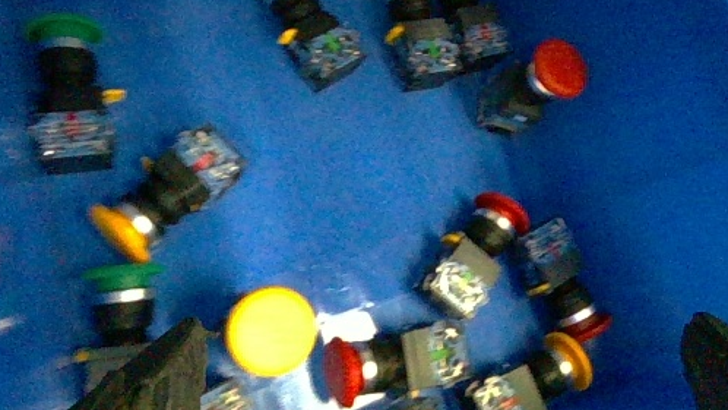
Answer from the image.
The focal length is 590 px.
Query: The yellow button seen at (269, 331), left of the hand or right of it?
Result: left
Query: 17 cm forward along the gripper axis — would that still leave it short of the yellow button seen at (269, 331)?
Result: No.
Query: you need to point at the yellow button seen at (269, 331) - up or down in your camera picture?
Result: down
